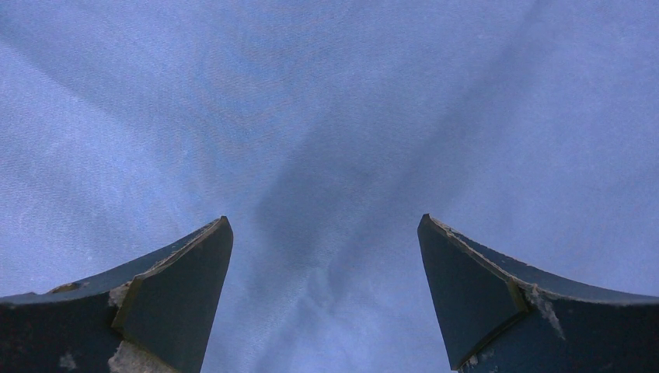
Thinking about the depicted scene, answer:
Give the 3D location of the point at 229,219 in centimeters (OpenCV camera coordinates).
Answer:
(-5.3, 1.7, 18.0)

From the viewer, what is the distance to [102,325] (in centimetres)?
6.4

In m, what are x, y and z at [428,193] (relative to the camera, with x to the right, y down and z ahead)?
(0.060, 0.004, 0.201)

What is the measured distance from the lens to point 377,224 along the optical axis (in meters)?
0.20

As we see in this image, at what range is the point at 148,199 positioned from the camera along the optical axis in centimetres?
17.0

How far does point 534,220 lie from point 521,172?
1.38 inches

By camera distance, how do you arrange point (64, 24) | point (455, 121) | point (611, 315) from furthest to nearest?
point (455, 121) > point (64, 24) > point (611, 315)

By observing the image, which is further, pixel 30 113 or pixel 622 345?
pixel 30 113

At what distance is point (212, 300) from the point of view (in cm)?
12.4

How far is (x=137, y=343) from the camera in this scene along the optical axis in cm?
7.6

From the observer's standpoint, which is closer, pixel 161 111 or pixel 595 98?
pixel 161 111

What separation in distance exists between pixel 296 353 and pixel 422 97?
168 millimetres

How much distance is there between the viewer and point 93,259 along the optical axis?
0.17 m

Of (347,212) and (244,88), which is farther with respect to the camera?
(347,212)

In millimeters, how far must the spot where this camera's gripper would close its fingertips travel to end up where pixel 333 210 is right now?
42

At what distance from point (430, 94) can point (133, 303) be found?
0.17m

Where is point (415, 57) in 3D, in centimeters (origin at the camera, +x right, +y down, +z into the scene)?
(4.9, -7.2, 18.6)

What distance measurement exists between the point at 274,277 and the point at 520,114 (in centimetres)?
17.7

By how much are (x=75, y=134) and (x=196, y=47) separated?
7.1 centimetres

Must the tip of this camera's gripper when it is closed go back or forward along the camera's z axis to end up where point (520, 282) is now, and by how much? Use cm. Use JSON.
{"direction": "back", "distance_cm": 7.3}

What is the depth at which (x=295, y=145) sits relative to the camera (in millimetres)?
181

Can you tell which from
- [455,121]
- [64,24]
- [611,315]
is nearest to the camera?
[611,315]

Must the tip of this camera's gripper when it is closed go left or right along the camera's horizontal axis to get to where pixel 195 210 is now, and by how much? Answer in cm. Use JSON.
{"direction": "left", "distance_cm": 6.8}

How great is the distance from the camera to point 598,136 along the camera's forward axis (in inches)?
8.59

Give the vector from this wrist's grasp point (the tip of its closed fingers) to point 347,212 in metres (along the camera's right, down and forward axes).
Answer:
(0.013, -0.003, 0.043)

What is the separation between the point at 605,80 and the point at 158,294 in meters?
0.27

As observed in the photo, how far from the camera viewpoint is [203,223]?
0.18 meters
